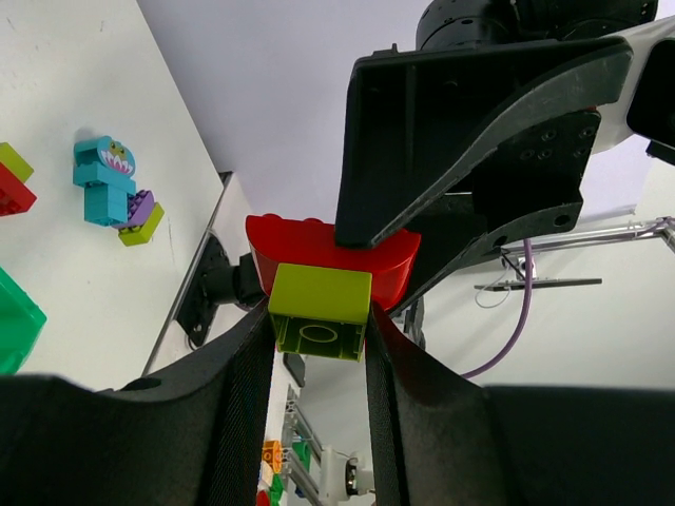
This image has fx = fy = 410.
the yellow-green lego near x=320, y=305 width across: 3.1 centimetres.
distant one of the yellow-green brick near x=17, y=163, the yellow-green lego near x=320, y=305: The yellow-green brick.
